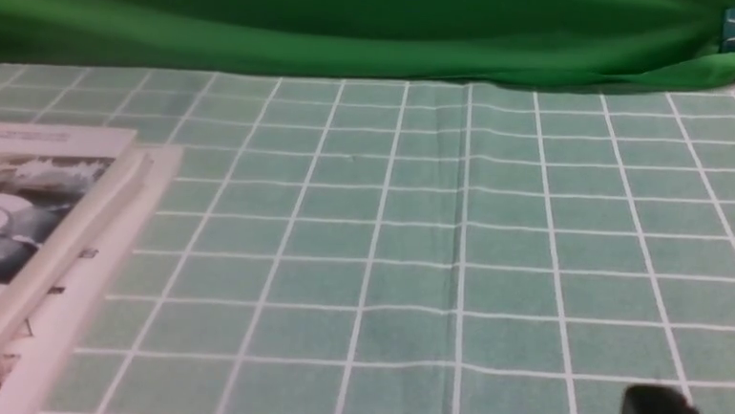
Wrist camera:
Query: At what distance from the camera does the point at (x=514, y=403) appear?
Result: The distance from the camera to the point at (x=514, y=403) is 32.1 cm.
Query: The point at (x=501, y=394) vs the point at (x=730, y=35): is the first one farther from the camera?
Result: no
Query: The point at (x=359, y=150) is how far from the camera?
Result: The camera is separated from the point at (x=359, y=150) by 50.2 cm.
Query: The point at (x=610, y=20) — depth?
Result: The camera sees the point at (x=610, y=20) at a depth of 59.4 cm.
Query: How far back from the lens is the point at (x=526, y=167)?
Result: The range from the camera to the point at (x=526, y=167) is 48.1 cm.
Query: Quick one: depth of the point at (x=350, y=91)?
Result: The point at (x=350, y=91) lies at roughly 57.6 cm from the camera.
